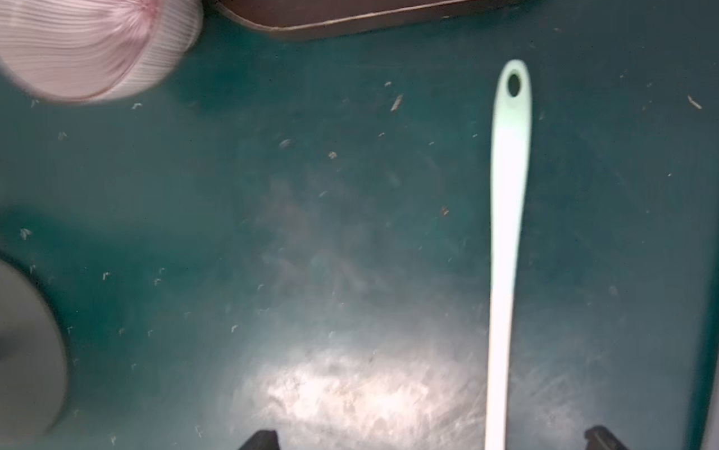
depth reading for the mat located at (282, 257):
250 millimeters
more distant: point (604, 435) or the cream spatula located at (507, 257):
the cream spatula located at (507, 257)
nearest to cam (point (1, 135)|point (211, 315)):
point (211, 315)
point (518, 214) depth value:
191 millimeters
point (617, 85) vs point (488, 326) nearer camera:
point (617, 85)
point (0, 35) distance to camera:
230 millimeters
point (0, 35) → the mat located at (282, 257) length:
171 millimeters
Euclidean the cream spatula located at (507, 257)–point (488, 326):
42 millimeters
